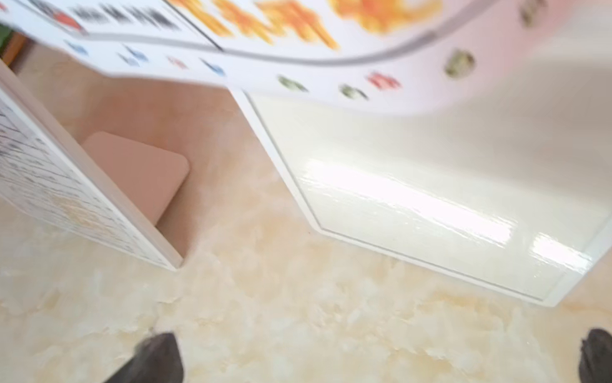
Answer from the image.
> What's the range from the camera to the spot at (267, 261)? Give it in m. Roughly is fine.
Somewhere near 0.45 meters.
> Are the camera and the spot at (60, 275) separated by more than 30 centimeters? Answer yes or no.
yes
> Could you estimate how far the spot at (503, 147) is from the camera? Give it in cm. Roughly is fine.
It's 19 centimeters away.
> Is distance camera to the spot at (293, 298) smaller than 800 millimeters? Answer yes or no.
yes
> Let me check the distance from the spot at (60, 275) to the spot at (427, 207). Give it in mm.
433 millimeters or so.
